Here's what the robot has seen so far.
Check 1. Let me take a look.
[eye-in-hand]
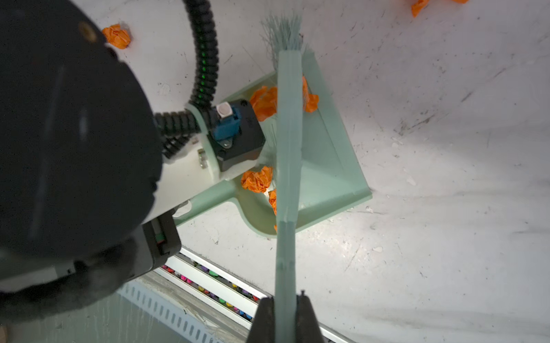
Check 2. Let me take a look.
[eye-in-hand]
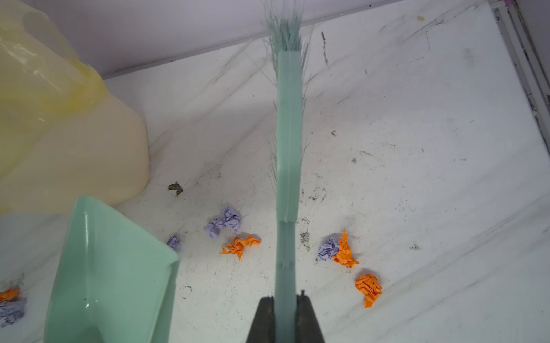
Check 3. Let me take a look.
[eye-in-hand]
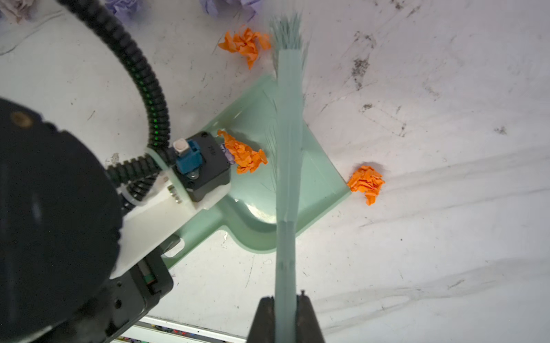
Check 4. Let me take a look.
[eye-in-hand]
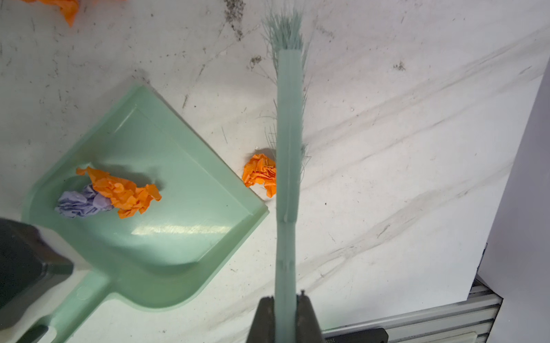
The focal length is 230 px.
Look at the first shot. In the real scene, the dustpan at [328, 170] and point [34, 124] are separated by 21.6 centimetres, point to point.
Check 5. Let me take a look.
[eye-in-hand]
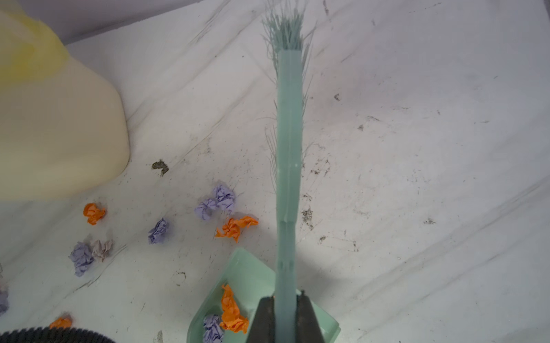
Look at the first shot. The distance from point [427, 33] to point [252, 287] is 31.3 centimetres.
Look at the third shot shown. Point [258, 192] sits 26.2 centimetres from the camera.
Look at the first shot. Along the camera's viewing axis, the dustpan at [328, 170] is 23.9 centimetres out.
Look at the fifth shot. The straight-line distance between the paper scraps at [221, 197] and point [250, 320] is 15.8 centimetres.
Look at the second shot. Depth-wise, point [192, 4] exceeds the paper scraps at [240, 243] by 7.3 centimetres.
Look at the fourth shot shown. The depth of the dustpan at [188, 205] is 21.5 centimetres.
